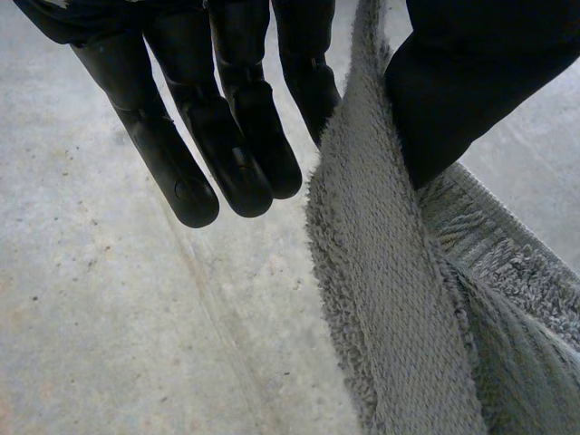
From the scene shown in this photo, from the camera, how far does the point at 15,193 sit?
0.694 metres

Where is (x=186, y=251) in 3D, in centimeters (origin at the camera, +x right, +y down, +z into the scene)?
(-21.4, 6.3, 72.8)

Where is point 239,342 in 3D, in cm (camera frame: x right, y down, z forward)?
(-9.7, 23.1, 67.4)

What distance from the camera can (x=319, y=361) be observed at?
0.695 m

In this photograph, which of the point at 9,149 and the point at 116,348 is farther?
the point at 9,149

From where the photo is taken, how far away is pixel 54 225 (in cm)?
68.5

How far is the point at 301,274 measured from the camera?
2.527 feet

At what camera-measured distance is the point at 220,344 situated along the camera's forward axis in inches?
26.07

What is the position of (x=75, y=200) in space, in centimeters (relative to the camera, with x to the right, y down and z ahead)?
(-43.7, -4.0, 71.7)

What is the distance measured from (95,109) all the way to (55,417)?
0.641m

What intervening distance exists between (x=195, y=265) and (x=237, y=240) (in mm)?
105

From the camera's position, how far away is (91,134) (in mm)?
796

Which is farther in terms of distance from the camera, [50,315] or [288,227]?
[288,227]

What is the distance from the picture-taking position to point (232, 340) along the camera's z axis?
0.672 m

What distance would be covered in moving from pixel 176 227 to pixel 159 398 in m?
0.322

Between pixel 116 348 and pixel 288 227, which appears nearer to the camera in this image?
pixel 116 348

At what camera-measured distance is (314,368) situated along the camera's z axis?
2.251ft

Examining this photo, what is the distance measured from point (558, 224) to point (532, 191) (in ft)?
0.394

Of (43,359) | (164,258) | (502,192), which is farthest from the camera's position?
(502,192)

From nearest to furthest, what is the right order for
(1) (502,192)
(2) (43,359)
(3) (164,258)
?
(2) (43,359) < (3) (164,258) < (1) (502,192)

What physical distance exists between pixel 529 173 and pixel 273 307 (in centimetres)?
96.1

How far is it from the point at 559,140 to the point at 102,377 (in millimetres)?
1547

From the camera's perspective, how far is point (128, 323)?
0.638m
